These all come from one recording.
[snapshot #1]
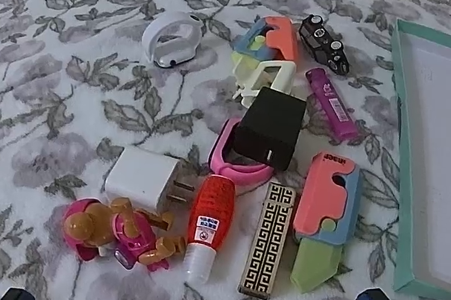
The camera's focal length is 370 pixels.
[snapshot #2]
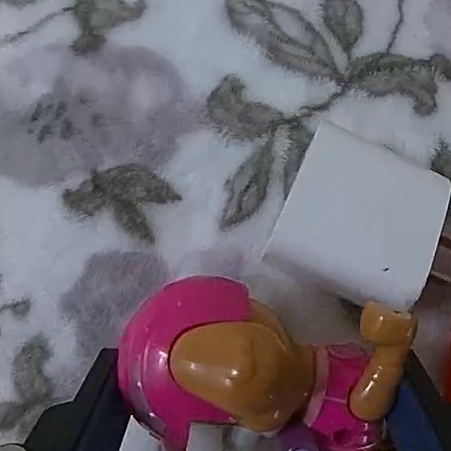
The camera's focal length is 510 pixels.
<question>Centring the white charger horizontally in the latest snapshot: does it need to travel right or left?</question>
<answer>Left.</answer>
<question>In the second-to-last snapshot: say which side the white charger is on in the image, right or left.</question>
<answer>Left.</answer>
